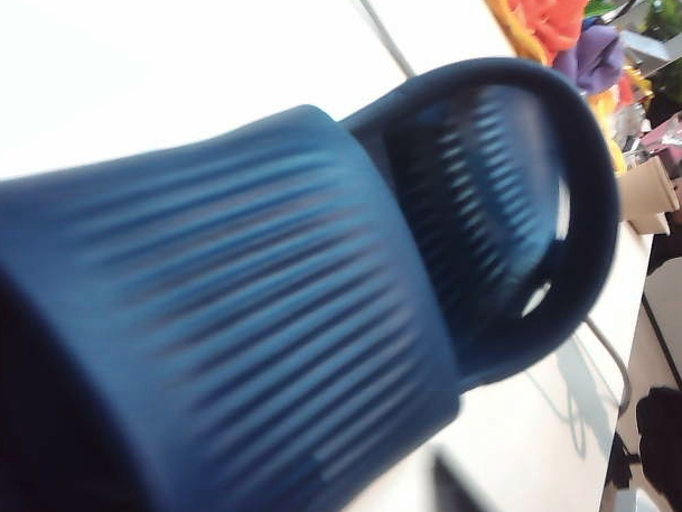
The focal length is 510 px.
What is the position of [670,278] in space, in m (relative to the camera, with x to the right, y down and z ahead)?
(2.343, 0.160, 3.575)

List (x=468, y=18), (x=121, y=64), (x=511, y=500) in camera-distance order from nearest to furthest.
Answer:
(x=121, y=64), (x=511, y=500), (x=468, y=18)

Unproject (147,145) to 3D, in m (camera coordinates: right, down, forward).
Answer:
(-0.068, -0.039, 0.181)

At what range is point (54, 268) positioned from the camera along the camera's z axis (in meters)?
0.088

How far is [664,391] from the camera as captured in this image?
91.87 inches

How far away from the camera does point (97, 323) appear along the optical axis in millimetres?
90

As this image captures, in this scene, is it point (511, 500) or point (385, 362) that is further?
point (511, 500)

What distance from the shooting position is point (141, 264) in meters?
0.097

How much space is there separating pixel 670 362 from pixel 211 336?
427.4cm

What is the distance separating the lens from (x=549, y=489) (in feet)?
1.100

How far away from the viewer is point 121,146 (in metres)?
0.173

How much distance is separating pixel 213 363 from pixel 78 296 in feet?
0.091

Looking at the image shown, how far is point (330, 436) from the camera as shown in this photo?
11.6 cm

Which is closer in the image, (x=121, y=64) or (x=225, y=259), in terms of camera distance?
(x=225, y=259)

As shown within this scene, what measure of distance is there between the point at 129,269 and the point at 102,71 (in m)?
0.113

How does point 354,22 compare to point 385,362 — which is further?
point 354,22

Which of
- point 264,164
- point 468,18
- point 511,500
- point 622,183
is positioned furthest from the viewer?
point 622,183

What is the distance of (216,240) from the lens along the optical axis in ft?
0.347

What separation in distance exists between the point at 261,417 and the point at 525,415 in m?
0.292

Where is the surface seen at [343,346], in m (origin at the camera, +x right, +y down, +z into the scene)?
(0.001, 0.021, 0.120)

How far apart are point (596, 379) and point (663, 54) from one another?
101.8 cm

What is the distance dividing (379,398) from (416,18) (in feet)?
1.318

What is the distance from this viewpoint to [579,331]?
1.583 ft
